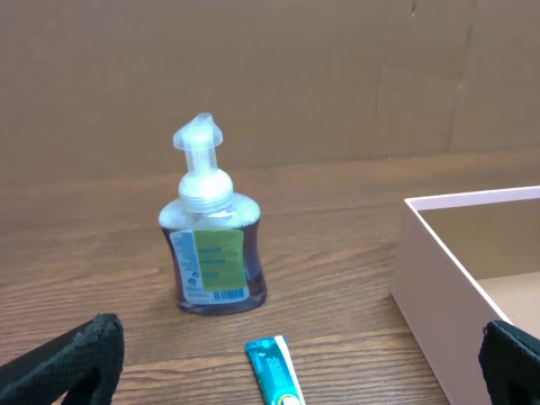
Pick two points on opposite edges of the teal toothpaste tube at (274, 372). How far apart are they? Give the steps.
Actual size ~ 2.8 cm
Opposite edges: (257, 378), (293, 367)
Size in the image = sqrt((293 - 257)**2 + (378 - 367)**2) = 38 px
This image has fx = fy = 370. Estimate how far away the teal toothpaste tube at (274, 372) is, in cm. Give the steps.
Depth = focal length * actual size / size in the image = 370 * 2.8 / 38 = 27.3 cm
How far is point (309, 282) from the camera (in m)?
0.369
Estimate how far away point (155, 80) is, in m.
0.528
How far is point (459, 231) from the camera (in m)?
0.325
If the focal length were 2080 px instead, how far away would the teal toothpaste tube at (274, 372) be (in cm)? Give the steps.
Depth = focal length * actual size / size in the image = 2080 * 2.8 / 38 = 153.3 cm
